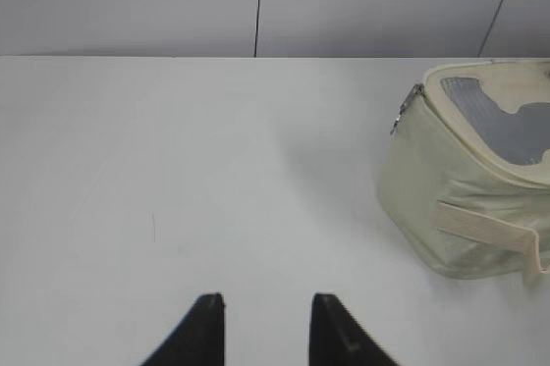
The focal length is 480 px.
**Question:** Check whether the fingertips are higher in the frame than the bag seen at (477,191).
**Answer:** No

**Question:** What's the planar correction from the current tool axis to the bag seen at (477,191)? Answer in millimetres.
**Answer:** Right 163 millimetres / down 54 millimetres

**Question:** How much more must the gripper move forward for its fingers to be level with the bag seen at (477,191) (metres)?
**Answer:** Around 0.246 metres

